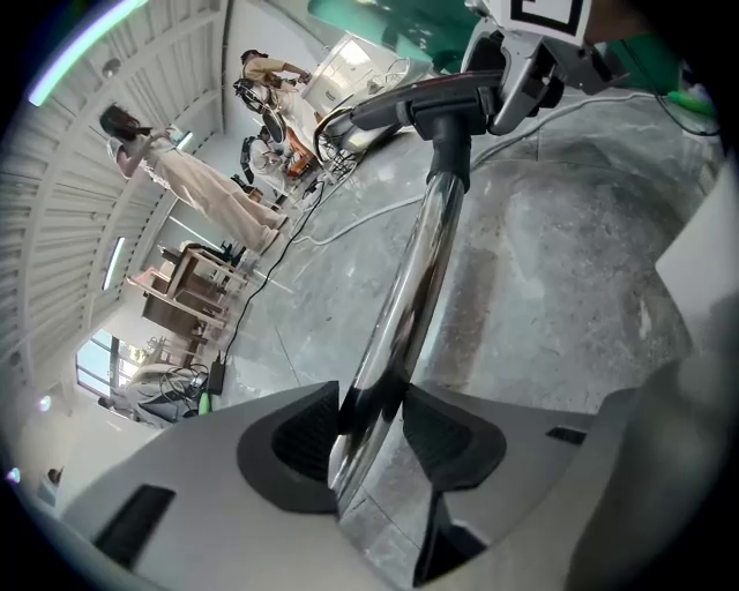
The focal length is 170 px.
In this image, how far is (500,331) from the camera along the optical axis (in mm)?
108

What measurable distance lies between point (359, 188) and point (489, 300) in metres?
0.441

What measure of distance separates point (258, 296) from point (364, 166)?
1.941ft

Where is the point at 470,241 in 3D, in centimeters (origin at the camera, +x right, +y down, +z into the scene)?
(10.1, -5.6, 15.6)

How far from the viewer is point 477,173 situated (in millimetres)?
189

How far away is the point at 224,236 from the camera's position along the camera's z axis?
3831 millimetres

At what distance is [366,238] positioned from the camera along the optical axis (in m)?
0.277

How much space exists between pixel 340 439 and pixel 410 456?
0.208 ft

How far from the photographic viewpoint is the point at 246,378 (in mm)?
346

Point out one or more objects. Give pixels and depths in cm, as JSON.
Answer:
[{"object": "tube", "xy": [422, 260], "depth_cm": 10.0}]

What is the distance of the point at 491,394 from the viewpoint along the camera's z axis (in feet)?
0.308

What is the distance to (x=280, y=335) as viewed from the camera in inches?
12.56

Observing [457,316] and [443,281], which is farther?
[443,281]

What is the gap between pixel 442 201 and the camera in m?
0.104

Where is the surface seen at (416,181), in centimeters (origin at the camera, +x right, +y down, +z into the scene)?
(8.4, -20.5, 27.0)

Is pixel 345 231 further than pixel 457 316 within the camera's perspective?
Yes

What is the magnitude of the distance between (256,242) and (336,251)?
0.919m
